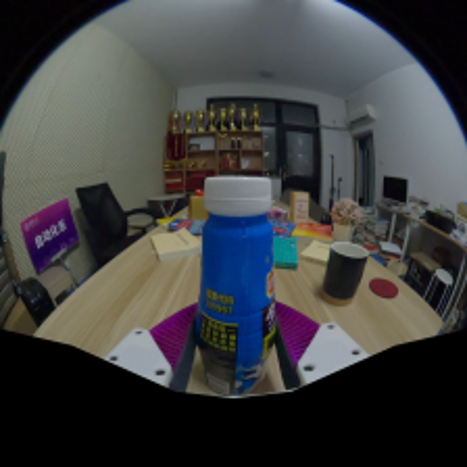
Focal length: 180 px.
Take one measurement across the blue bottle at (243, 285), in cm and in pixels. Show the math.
Physical size ≈ 4.5 cm
Opposite edges: (201, 285), (272, 285)
Size in the image = 272 - 201 = 71 px
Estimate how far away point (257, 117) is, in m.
2.98
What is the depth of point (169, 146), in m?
3.09
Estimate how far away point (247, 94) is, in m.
2.94
